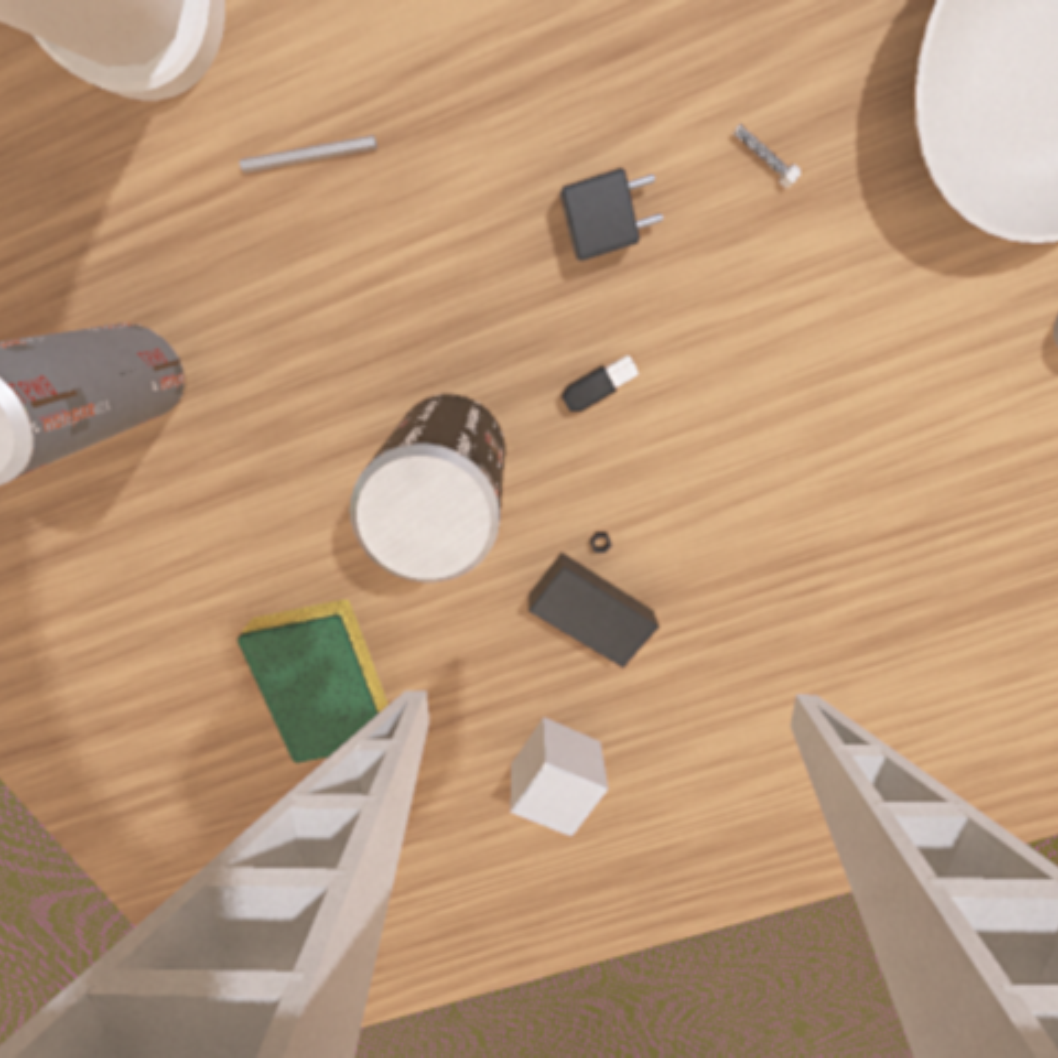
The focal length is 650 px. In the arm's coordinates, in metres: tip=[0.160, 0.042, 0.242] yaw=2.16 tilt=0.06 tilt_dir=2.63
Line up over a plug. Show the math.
Plug: at (598, 384)
Where the gripper would land: (551, 410)
Offset right in the picture ~ 0.027 m
Offset up in the picture ~ 0.017 m
Picture right, in the arm's axes = (cos(yaw), sin(yaw)) = (cos(2.16), sin(2.16)) = (-0.556, 0.831)
Picture up, in the arm's axes = (-sin(yaw), cos(yaw)) = (-0.831, -0.556)
Move = offset right * picture right + offset up * picture up = 0.027 * (-0.556, 0.831) + 0.017 * (-0.831, -0.556) = (-0.029, 0.013) m
Goal = tip + move = (0.160, 0.042) + (-0.029, 0.013) = (0.131, 0.055) m
Distance to move = sqrt((-0.029)**2 + 0.013**2) = 0.032 m
Lined up before moving (within 0.02 m)? 0.032 >= 0.02, so no
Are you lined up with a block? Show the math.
Block: at (591, 611)
Where the gripper would land: (551, 410)
Offset right in the picture ~ 0.026 m
Offset up in the picture ~ -0.125 m
Picture right, in the arm's axes = (cos(yaw), sin(yaw)) = (cos(2.16), sin(2.16)) = (-0.556, 0.831)
Picture up, in the arm's axes = (-sin(yaw), cos(yaw)) = (-0.831, -0.556)
Move = offset right * picture right + offset up * picture up = 0.026 * (-0.556, 0.831) + (-0.125) * (-0.831, -0.556) = (0.089, 0.091) m
Goal = tip + move = (0.160, 0.042) + (0.089, 0.091) = (0.249, 0.133) m
Distance to move = sqrt(0.089**2 + 0.091**2) = 0.127 m
Lined up (within 0.02 m)? 0.127 >= 0.02, so no
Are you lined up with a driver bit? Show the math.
Driver bit: at (309, 153)
Where the gripper would land: (551, 410)
Offset right in the picture ~ -0.123 m
Offset up in the picture ~ 0.134 m
Picture right, in the arm's axes = (cos(yaw), sin(yaw)) = (cos(2.16), sin(2.16)) = (-0.556, 0.831)
Picture up, in the arm's axes = (-sin(yaw), cos(yaw)) = (-0.831, -0.556)
Move = offset right * picture right + offset up * picture up = -0.123 * (-0.556, 0.831) + 0.134 * (-0.831, -0.556) = (-0.043, -0.177) m
Goal = tip + move = (0.160, 0.042) + (-0.043, -0.177) = (0.117, -0.135) m
Distance to move = sqrt((-0.043)**2 + (-0.177)**2) = 0.182 m
Lined up (within 0.02 m)? 0.182 >= 0.02, so no
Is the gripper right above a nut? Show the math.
Nut: at (598, 536)
Where the gripper would land: (551, 410)
Offset right in the picture ~ 0.030 m
Offset up in the picture ~ -0.080 m
Picture right, in the arm's axes = (cos(yaw), sin(yaw)) = (cos(2.16), sin(2.16)) = (-0.556, 0.831)
Picture up, in the arm's axes = (-sin(yaw), cos(yaw)) = (-0.831, -0.556)
Move = offset right * picture right + offset up * picture up = 0.030 * (-0.556, 0.831) + (-0.080) * (-0.831, -0.556) = (0.050, 0.069) m
Goal = tip + move = (0.160, 0.042) + (0.050, 0.069) = (0.210, 0.111) m
Distance to move = sqrt(0.050**2 + 0.069**2) = 0.085 m
Lined up (within 0.02 m)? 0.085 >= 0.02, so no
